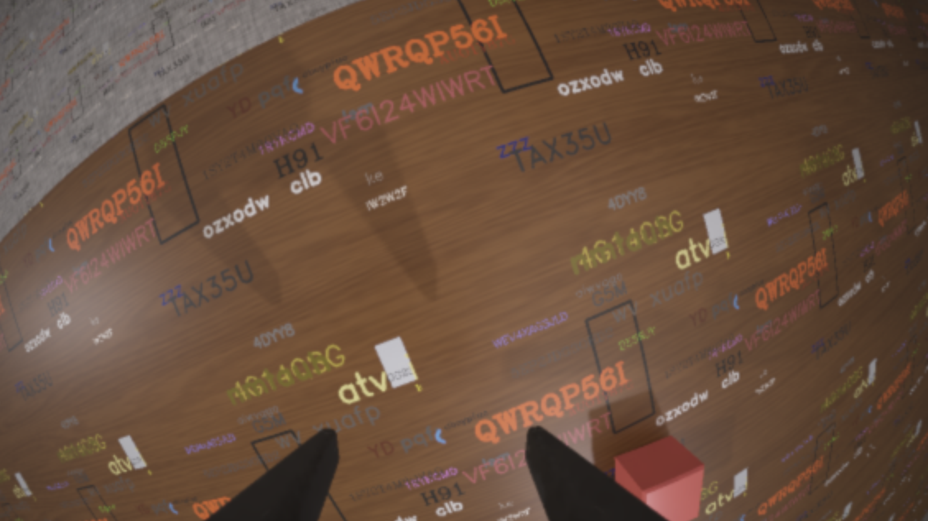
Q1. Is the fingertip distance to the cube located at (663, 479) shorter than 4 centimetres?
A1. no

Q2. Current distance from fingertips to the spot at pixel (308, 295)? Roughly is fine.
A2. 8 centimetres

